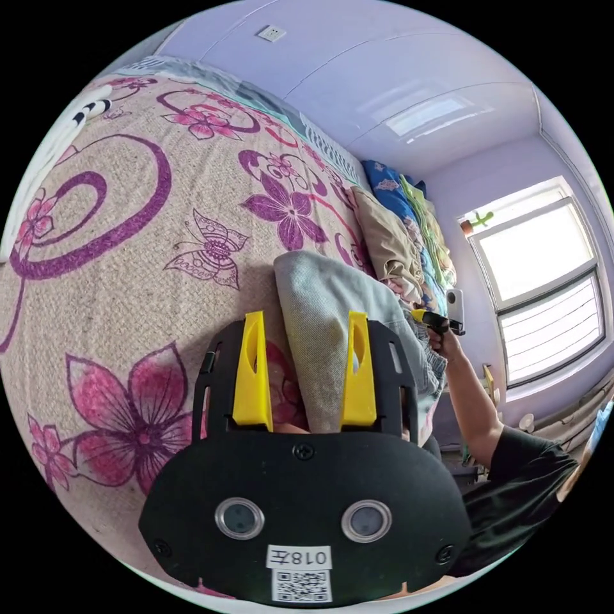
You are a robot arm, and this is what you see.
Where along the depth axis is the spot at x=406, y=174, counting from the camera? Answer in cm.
About 130.4 cm
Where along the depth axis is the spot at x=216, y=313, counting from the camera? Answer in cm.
About 16.2 cm
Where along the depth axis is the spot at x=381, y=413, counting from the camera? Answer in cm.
About 6.3 cm
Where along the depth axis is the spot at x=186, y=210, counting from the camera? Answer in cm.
About 15.7 cm
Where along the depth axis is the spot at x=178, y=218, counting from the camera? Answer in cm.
About 14.9 cm
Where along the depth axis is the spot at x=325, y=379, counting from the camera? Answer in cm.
About 17.1 cm
